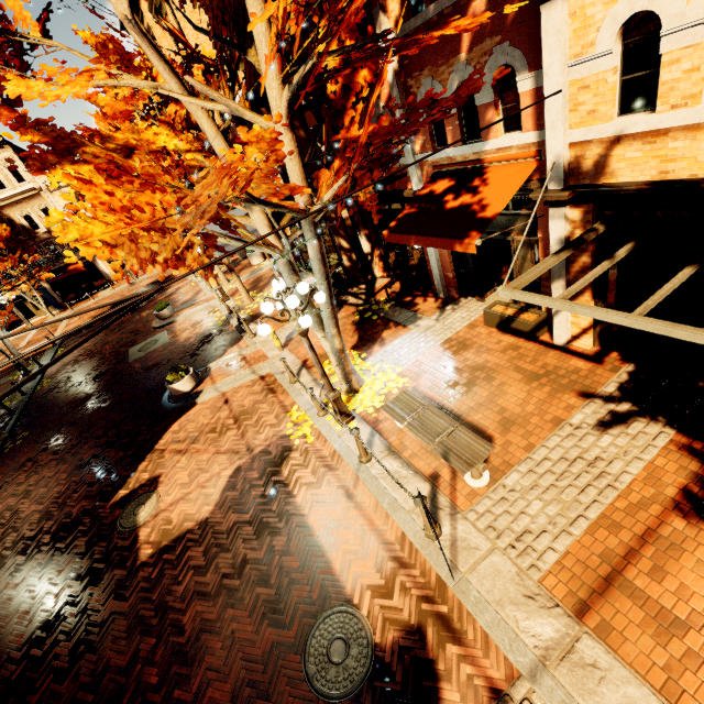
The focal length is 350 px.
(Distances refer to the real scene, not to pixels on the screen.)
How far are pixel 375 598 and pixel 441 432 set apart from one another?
9.11 ft

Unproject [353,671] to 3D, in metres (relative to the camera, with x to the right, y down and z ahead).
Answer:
(0.02, 4.15, 4.57)

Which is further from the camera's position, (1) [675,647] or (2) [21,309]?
(2) [21,309]

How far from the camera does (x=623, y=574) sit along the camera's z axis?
14.3 ft

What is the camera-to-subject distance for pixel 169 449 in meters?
9.96

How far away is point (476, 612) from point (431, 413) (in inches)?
123

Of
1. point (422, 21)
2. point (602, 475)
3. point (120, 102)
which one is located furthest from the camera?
point (422, 21)

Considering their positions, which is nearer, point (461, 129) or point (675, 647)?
point (675, 647)

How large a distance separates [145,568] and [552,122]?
1086cm

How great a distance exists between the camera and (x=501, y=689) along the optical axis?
13.1 feet

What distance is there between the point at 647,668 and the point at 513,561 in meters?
1.51

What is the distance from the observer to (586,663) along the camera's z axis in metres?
3.84

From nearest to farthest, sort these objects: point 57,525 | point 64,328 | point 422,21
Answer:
point 422,21 → point 57,525 → point 64,328

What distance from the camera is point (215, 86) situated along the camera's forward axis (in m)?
5.68

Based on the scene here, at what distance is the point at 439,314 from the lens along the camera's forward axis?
10.7 metres

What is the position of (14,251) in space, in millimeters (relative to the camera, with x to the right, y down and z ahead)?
(-30291, -9043, 31625)

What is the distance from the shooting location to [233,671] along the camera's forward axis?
503 cm

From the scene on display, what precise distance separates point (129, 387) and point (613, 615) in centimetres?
1605

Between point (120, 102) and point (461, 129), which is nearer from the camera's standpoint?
point (120, 102)

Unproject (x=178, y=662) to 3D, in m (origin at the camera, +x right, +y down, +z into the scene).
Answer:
(-2.65, 4.75, 5.38)

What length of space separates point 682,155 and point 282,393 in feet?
30.8

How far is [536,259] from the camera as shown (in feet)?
27.1

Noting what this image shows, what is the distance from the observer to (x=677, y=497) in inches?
190
